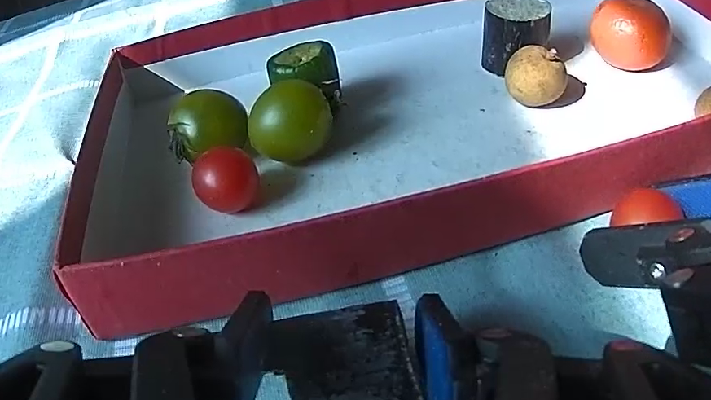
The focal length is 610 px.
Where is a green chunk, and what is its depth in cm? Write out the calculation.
Pixel: (302, 63)
Edge pixels: (275, 53), (340, 80)
Apparent size = sqrt((340 - 275)**2 + (80 - 53)**2) = 70 px
Actual size ~ 3.2 cm
Distance = focal length * actual size / apparent size = 610 * 3.2 / 70 = 27.9 cm
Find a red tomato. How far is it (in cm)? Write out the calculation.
Pixel: (225, 178)
Edge pixels: (190, 180), (260, 180)
Apparent size = 260 - 190 = 70 px
Actual size ~ 2.6 cm
Distance = focal length * actual size / apparent size = 610 * 2.6 / 70 = 22.7 cm
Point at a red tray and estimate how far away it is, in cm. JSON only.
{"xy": [446, 226], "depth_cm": 18.3}
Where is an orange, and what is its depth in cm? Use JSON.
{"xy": [631, 32], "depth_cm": 27.2}
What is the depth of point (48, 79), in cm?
38.7
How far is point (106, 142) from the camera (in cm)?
25.8
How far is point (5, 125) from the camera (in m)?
0.337
